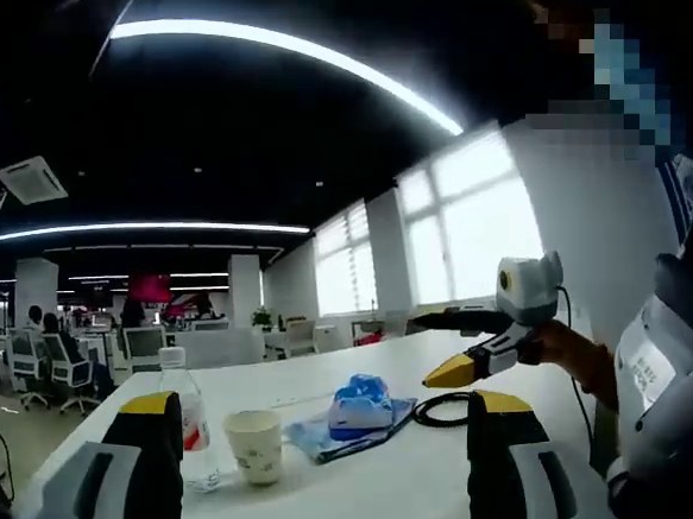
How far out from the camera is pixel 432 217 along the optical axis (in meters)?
3.018

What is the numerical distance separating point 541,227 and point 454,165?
1302mm

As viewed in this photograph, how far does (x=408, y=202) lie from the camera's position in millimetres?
3361

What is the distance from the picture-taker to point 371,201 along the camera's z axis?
12.744 feet

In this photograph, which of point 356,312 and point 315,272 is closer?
point 356,312

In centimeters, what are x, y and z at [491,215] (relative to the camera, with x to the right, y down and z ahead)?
(153.9, -48.7, 232.4)

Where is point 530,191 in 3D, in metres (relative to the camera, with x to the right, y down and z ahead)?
(1.797, -0.689, 1.900)

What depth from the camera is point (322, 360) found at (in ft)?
3.287

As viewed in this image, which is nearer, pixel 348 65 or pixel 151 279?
pixel 348 65

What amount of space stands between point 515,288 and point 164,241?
17.183 ft

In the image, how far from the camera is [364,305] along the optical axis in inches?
154.63

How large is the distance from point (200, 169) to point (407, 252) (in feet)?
9.698

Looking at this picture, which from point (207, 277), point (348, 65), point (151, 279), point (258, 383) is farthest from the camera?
point (207, 277)

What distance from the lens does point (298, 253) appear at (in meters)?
5.597

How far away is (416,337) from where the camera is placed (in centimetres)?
132.5

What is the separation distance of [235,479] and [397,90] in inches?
91.47

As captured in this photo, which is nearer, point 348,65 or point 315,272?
point 348,65

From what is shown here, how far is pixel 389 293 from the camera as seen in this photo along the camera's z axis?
3470mm

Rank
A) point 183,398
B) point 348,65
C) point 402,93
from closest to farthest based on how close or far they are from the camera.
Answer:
point 183,398 < point 348,65 < point 402,93

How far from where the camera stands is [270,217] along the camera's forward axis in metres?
4.510

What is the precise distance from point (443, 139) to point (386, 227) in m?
1.503

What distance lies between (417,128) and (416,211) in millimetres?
1111

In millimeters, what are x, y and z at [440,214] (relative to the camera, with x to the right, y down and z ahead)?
(1153, -563, 2908)
